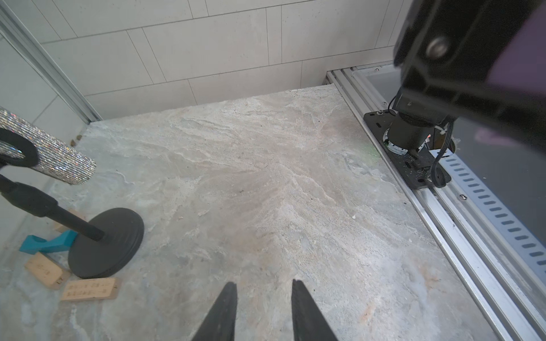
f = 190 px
<question>Say someone nudges the glittery microphone @ (63,164) straight toward the middle of the picture. Would it slide right or left? Return JSON.</question>
<answer>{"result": "right"}</answer>
<question>If the image were mistakenly rotated 180 degrees, which side of centre would the black stand @ (109,238) land on, left or right? Return JSON.</question>
<answer>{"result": "right"}</answer>
<question>If someone blew on the black stand @ (109,238) from the side facing away from the middle of the photo, which way would it drift in the image, right or left? Return JSON.</question>
<answer>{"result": "right"}</answer>
